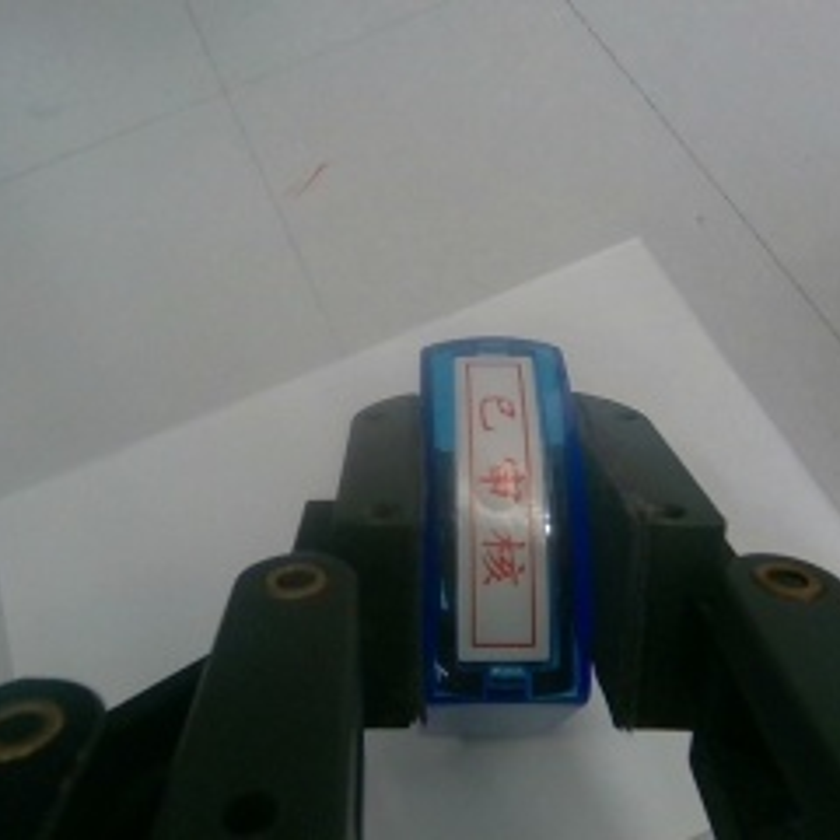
<question>Tell me the actual length of the white label. Answer in inches.</question>
<answer>My estimate is 1.4 inches.</answer>
<question>how far away is the white label from the camera in this shot
Answer in inches.</question>
<answer>The depth is 3.4 inches.</answer>
